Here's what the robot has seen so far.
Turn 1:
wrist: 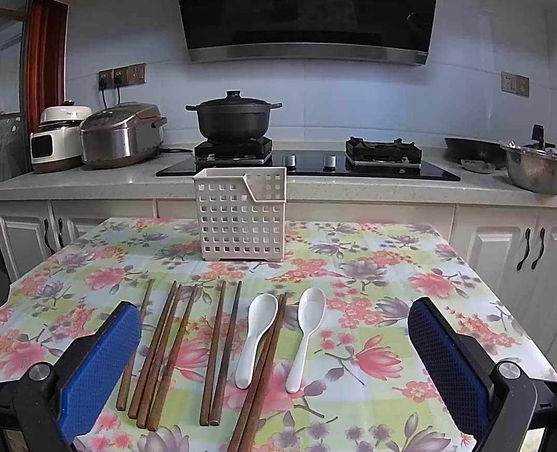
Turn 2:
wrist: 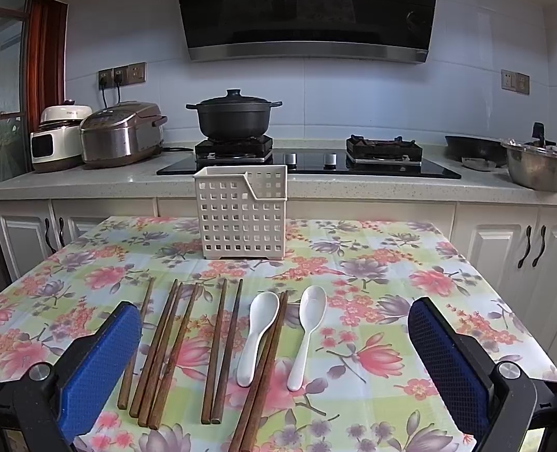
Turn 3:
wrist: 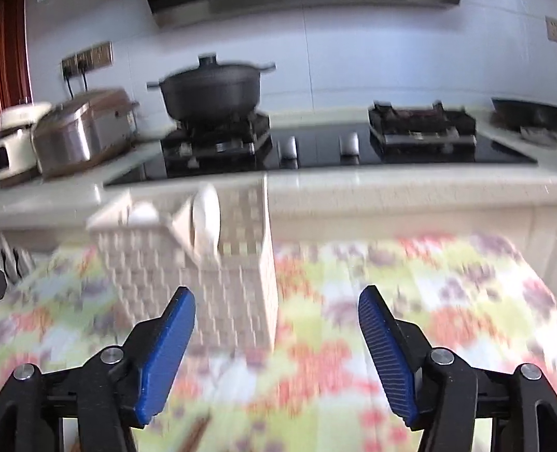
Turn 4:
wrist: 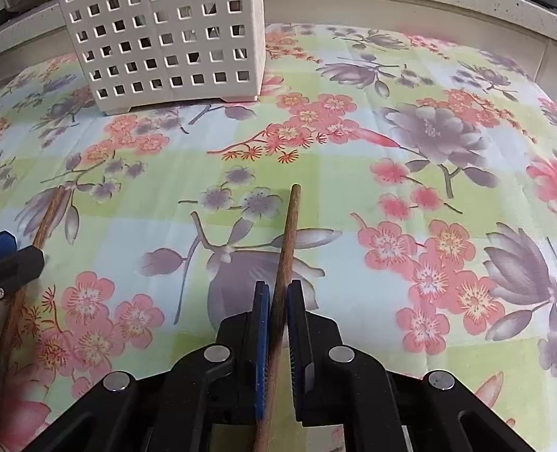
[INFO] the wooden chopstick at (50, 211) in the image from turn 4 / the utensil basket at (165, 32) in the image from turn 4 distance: 6 in
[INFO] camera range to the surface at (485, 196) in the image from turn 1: 26 in
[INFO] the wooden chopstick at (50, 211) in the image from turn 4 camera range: 7 in
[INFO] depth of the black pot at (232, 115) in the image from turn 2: 34 in
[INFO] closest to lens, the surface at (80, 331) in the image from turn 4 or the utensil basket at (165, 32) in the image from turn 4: The surface at (80, 331) in the image from turn 4
